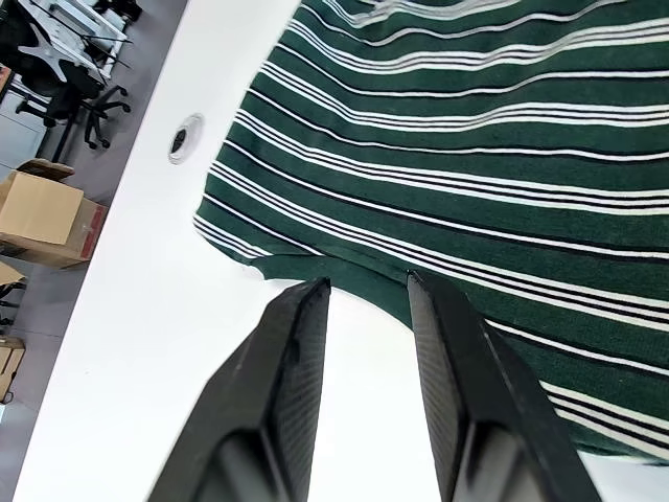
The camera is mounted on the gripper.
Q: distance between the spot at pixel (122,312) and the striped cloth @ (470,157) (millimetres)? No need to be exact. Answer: 349 millimeters
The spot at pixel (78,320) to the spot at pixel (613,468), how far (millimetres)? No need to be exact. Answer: 482 millimeters
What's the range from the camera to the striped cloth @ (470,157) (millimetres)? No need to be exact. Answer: 171 millimeters
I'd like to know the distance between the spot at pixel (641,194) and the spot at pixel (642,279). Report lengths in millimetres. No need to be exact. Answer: 37 millimeters
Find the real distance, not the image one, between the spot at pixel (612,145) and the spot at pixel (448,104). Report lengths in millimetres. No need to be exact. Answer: 89 millimeters
